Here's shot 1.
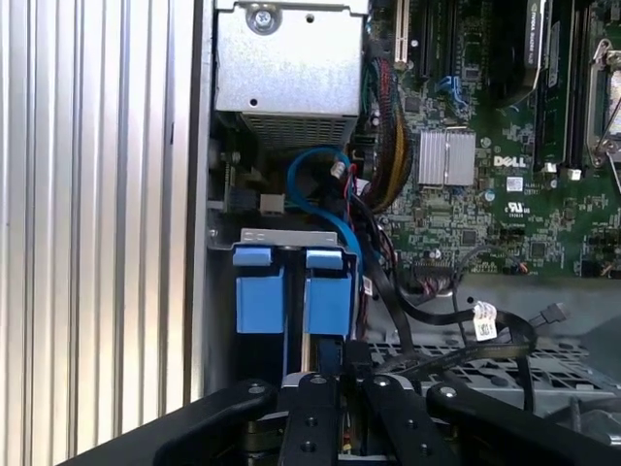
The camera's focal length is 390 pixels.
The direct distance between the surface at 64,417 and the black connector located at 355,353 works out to 33.5 cm.
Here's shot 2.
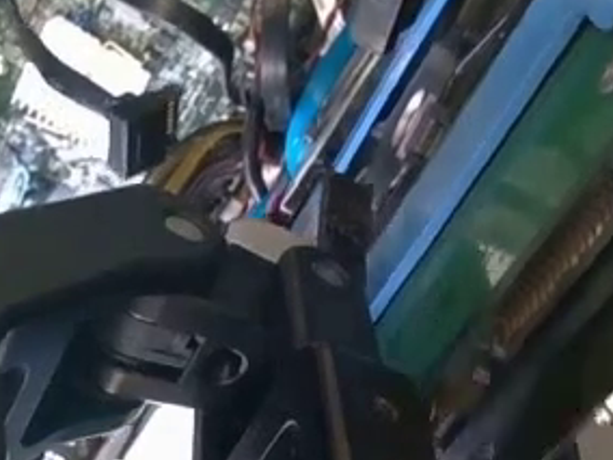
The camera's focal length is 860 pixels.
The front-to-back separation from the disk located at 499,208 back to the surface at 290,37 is 11.9 cm.
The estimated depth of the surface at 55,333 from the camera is 9.6 cm.
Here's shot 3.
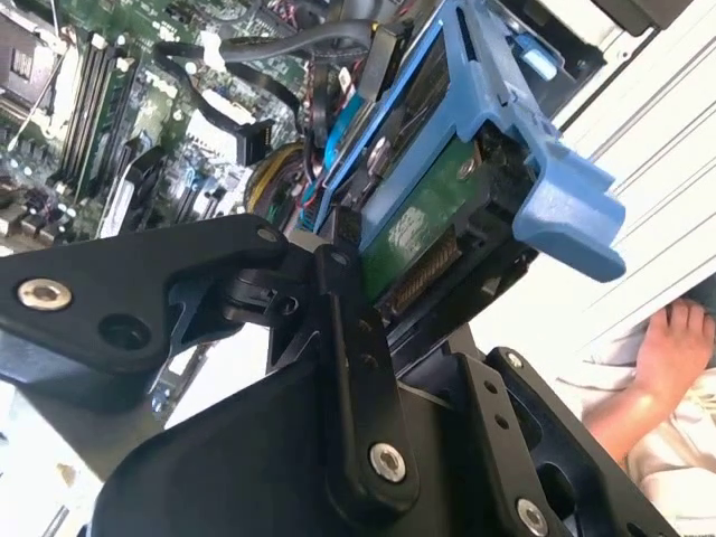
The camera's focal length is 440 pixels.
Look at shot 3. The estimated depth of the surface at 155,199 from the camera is 40.7 cm.
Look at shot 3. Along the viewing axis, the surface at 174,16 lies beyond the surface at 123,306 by 24.7 cm.
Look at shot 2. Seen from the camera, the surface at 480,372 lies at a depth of 12.1 cm.
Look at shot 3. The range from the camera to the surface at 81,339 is 6.2 cm.
